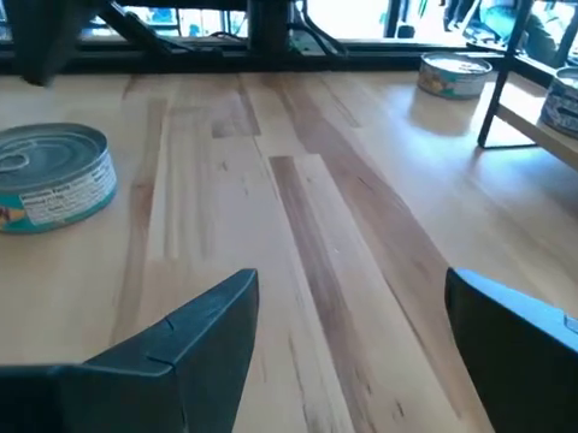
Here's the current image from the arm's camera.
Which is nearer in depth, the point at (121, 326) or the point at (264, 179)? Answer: the point at (121, 326)
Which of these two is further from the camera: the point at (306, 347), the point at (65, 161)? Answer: the point at (65, 161)
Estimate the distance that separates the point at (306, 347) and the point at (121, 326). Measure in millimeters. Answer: 90 mm
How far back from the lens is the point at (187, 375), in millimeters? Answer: 63 mm
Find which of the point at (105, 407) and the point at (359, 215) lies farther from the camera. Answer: the point at (359, 215)
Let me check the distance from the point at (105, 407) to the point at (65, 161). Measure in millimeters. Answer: 247 mm
